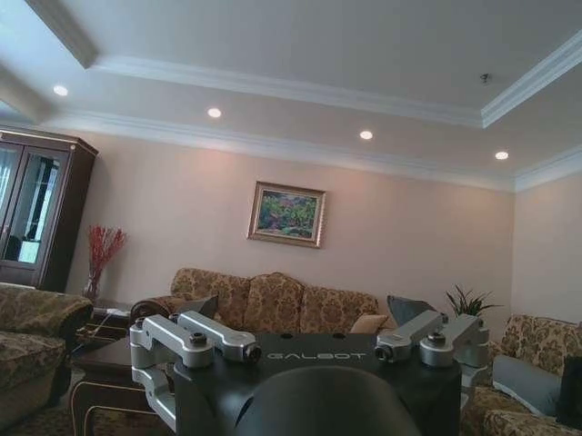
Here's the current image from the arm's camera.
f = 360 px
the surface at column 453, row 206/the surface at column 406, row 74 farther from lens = the surface at column 453, row 206
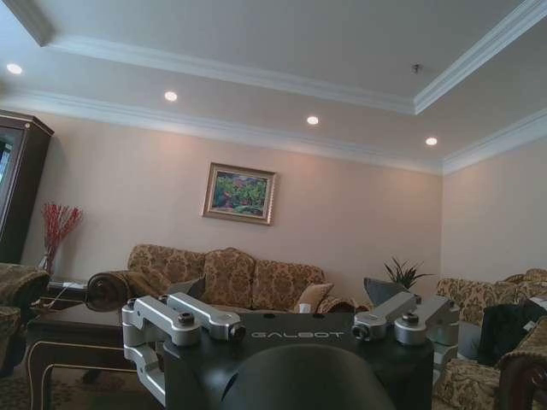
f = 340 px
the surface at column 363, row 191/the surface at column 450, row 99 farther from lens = the surface at column 363, row 191
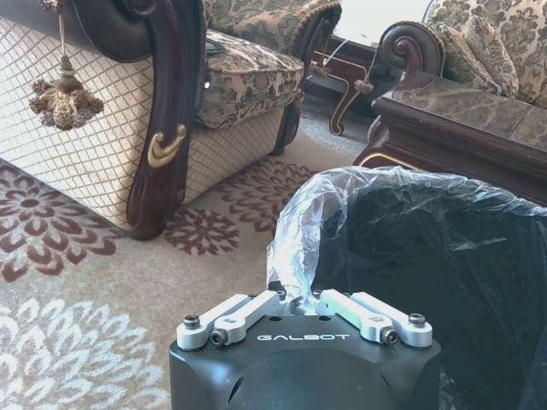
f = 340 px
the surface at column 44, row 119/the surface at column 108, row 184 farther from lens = the surface at column 108, row 184
